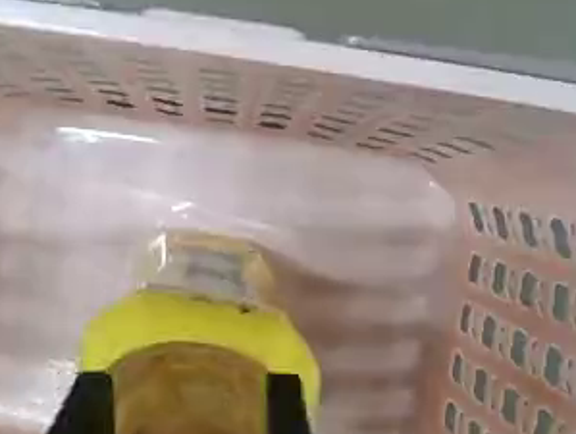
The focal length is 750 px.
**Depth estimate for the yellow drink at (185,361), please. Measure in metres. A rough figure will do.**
0.17 metres

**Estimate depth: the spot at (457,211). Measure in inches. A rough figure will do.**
14 inches

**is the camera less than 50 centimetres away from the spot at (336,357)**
yep

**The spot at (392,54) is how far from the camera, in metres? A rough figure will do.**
0.18 metres

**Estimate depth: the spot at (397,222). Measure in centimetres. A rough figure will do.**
35 centimetres

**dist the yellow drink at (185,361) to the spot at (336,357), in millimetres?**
192 millimetres

